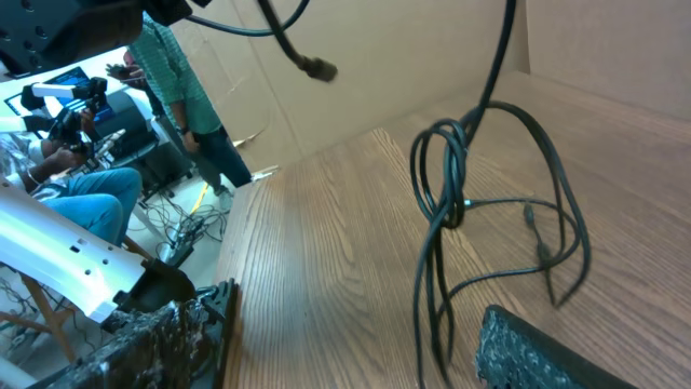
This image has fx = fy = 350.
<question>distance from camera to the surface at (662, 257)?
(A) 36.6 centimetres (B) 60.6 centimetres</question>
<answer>A</answer>
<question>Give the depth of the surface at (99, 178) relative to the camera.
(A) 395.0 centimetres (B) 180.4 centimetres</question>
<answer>B</answer>
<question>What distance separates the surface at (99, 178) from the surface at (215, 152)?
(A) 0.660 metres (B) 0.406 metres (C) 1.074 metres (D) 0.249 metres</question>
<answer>A</answer>
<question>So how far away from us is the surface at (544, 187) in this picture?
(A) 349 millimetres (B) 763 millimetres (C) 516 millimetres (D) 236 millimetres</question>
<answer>C</answer>
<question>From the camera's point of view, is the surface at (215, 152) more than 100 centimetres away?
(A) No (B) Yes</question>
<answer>B</answer>
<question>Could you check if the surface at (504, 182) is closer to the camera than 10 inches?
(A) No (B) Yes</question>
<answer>A</answer>
